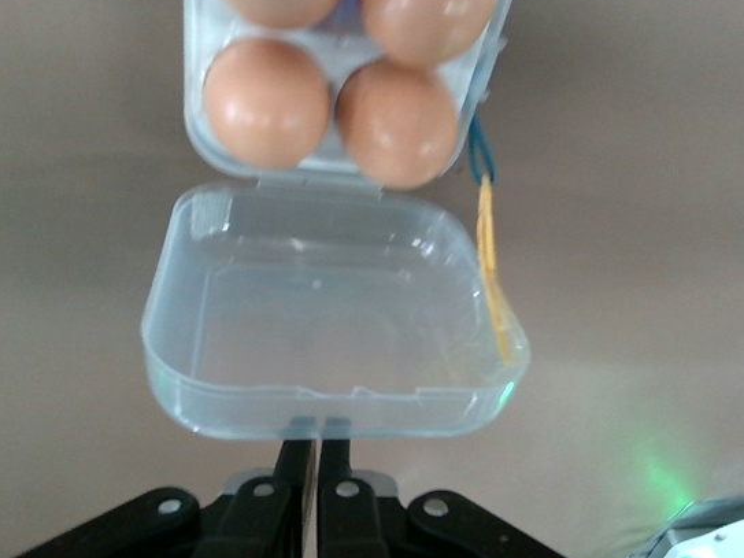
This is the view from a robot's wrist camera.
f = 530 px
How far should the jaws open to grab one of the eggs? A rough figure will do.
4 centimetres.
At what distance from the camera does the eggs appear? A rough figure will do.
16 centimetres.
